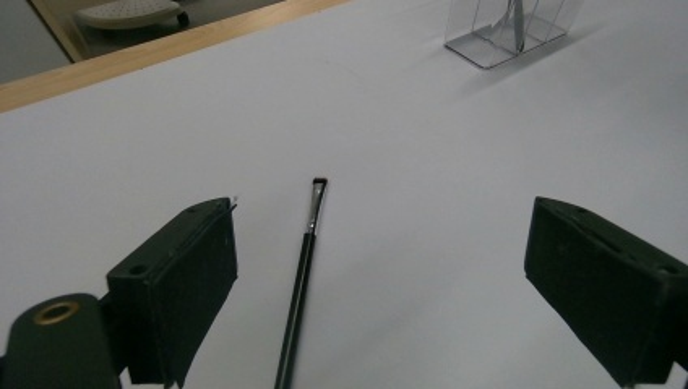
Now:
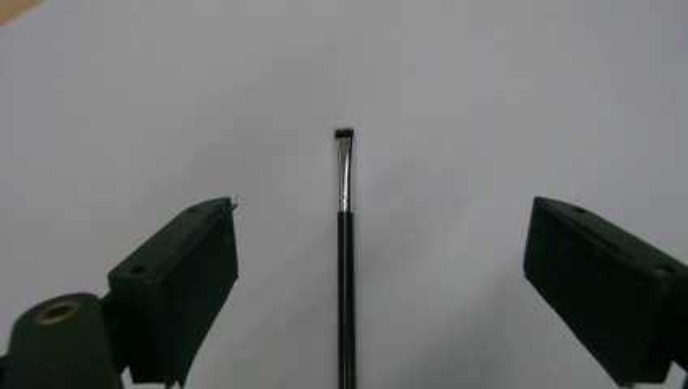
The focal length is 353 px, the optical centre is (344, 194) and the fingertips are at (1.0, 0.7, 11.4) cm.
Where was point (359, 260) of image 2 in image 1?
[315, 272]
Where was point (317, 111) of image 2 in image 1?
[301, 163]
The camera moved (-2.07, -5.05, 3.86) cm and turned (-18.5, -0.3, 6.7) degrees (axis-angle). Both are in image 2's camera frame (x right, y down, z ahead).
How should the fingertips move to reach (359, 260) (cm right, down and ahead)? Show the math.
Match in image 1: (315, 272)
Lens distortion: small
With the camera's turn undone = (315, 272) rotated by (18.5, 0.3, -6.7) degrees = (320, 160)
Disparity in y = 160 - 260 = -100 px
Pixels from centre = 160 - 194 = -34 px
Depth = (focal length × move down - pixels from centre × move ahead) / disparity = (353 × (-5.05) - (-34) × 3.86) / (-100) = (-1782.65 - (-131.24)) / (-100) = -1651.41 / (-100) = 16.5 cm
Right of the camera = (x - centre x) × depth / focal length = (359 - 344) × 16.5 / 353 = 0.7 cm
Down from the camera = (y - centre y) × depth / focal length = (260 - 194) × 16.5 / 353 = 3.1 cm
From the fingertips = (right, down, depth) - fingertips = (0.7, 3.1, 16.5) - (1.0, 0.7, 11.4) = (-0.3, 2.4, 5.1) cm
Between the fingers? no
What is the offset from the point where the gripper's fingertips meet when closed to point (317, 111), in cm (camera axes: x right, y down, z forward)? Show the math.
Match in image 1: (301, 163)
Lens distortion: small
With the camera's turn undone = (301, 163) rotated by (18.5, 0.3, -6.7) degrees = (289, 47)
Disparity in y = 47 - 111 = -64 px
Pixels from centre = 47 - 194 = -147 px
Depth = (focal length × move down - pixels from centre × move ahead) / disparity = (353 × (-5.05) - (-147) × 3.86) / (-64) = (-1782.65 - (-567.42)) / (-64) = -1215.23 / (-64) = 19.0 cm
Right of the camera = (x - centre x) × depth / focal length = (317 - 344) × 19.0 / 353 = -1.5 cm
Down from the camera = (y - centre y) × depth / focal length = (111 - 194) × 19.0 / 353 = -4.5 cm
From the fingertips = (right, down, depth) - fingertips = (-1.5, -4.5, 19.0) - (1.0, 0.7, 11.4) = (-2.5, -5.2, 7.6) cm
Between the fingers? no
